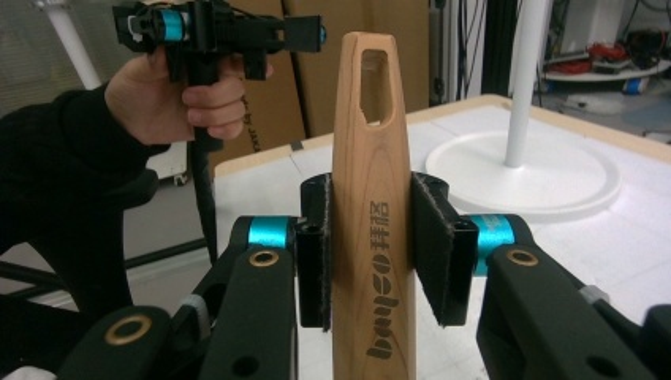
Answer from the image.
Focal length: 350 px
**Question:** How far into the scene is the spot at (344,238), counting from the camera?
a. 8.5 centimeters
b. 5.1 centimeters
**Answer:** a

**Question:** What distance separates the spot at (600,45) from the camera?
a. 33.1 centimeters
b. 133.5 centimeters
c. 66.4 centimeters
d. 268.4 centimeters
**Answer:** d

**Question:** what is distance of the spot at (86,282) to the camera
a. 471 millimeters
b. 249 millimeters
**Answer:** a

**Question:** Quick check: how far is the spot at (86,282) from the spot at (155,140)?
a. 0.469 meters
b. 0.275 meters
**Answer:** b

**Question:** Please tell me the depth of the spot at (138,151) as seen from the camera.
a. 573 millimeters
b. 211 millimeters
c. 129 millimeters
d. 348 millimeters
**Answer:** d

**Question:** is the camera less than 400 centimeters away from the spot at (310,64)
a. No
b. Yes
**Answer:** b

